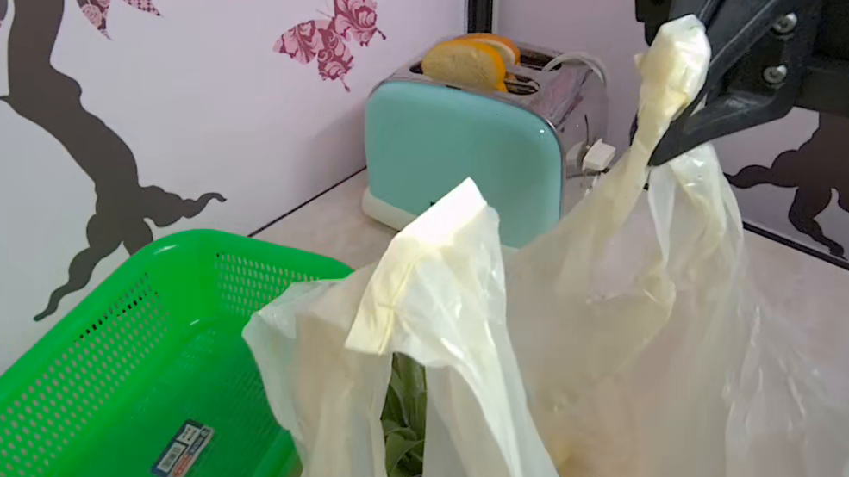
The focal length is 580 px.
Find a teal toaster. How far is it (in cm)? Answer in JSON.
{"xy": [512, 141], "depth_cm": 58.3}
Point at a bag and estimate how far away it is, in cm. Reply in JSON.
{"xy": [689, 335], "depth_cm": 24.6}
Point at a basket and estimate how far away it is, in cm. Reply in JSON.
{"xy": [138, 378], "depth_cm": 58.4}
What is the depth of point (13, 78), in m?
0.554
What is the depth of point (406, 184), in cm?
69.4
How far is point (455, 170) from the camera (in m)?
0.639
